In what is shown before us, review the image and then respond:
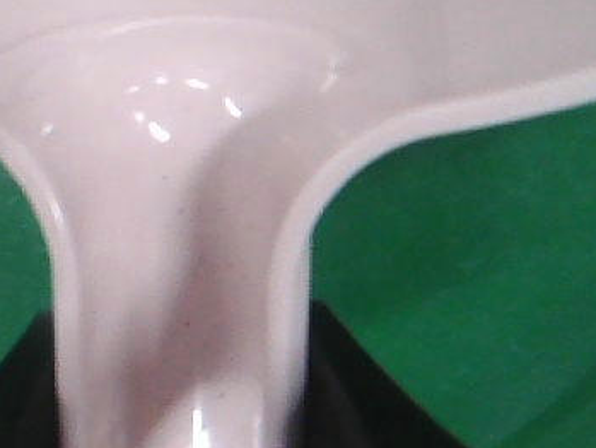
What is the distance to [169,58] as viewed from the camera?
0.116 m

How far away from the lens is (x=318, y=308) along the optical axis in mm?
120

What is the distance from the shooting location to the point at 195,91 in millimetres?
111

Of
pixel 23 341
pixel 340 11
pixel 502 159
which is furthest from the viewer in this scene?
pixel 502 159

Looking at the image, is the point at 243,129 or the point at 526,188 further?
the point at 526,188

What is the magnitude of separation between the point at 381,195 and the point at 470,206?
0.061 feet

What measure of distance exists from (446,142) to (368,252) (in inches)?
1.30

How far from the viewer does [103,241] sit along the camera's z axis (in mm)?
102

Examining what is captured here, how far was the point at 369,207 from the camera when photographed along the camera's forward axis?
188mm

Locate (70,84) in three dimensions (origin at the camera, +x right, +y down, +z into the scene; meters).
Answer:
(-0.031, -0.019, 0.113)

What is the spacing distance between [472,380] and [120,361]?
133 millimetres

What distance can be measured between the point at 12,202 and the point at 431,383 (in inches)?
4.32

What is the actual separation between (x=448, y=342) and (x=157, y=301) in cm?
12.0

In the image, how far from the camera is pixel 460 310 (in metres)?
0.204

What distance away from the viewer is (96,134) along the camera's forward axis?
106 mm

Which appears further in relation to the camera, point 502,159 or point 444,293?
point 444,293

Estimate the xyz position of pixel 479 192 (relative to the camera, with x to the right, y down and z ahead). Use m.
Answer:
(0.038, -0.007, 0.186)

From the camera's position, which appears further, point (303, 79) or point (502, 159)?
point (502, 159)

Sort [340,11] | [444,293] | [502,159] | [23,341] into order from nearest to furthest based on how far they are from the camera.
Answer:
[23,341]
[340,11]
[502,159]
[444,293]

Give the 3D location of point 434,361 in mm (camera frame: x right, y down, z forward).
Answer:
(32, 33, 213)

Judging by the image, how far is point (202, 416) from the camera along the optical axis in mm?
102

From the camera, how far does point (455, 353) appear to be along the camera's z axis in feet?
0.694
